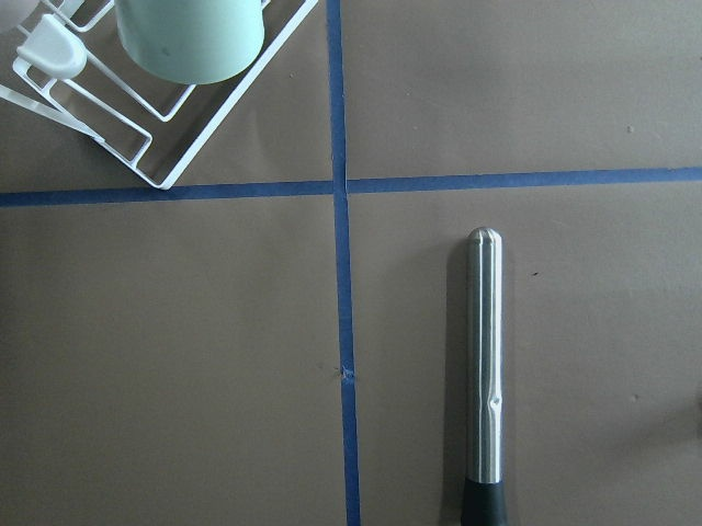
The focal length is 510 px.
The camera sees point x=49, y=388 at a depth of 0.356 meters.
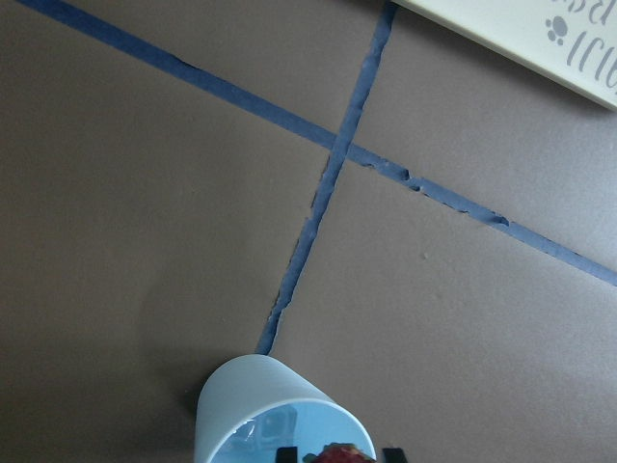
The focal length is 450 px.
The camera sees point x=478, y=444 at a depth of 0.318 meters.
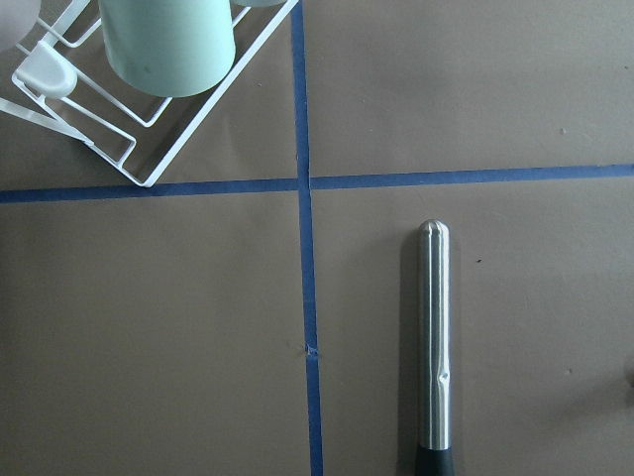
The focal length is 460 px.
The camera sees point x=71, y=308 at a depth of 0.359 meters.
